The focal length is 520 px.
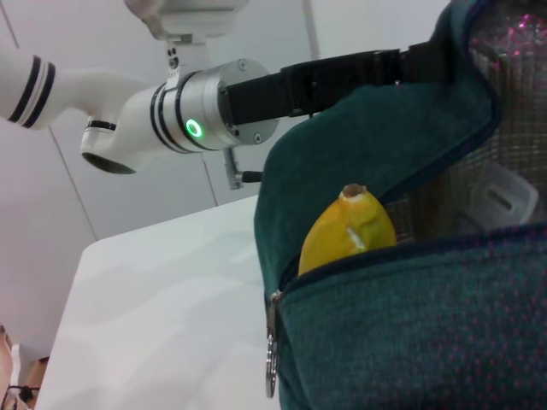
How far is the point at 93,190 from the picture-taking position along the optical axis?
1486mm

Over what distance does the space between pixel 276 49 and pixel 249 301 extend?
90.1cm

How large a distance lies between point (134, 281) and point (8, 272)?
1.179m

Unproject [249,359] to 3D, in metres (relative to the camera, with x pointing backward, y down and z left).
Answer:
(-0.423, 0.124, 0.025)

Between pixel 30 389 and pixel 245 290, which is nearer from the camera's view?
pixel 245 290

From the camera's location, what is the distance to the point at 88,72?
0.444 meters

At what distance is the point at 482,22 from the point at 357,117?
2.47 inches

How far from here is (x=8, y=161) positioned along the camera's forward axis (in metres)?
1.423

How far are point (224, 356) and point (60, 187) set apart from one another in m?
1.204

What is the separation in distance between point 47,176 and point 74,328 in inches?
41.84

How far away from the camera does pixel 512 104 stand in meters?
0.220

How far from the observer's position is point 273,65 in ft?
4.195

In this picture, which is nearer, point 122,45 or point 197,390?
point 197,390

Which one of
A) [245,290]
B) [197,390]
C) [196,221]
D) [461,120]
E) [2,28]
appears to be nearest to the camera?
[461,120]

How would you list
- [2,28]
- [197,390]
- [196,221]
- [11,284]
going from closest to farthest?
1. [197,390]
2. [196,221]
3. [2,28]
4. [11,284]

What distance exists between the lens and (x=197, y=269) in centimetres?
58.2

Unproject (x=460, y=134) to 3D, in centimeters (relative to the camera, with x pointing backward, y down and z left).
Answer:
(-22.6, -3.1, -7.8)

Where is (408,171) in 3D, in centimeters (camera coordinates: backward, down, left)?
(-22.9, -1.6, -5.7)

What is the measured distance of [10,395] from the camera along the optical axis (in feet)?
5.233

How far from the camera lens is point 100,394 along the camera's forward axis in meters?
0.418

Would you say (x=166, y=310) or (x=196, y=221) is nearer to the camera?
(x=166, y=310)

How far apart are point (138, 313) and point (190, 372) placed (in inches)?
4.76

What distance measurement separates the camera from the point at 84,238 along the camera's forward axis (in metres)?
1.552
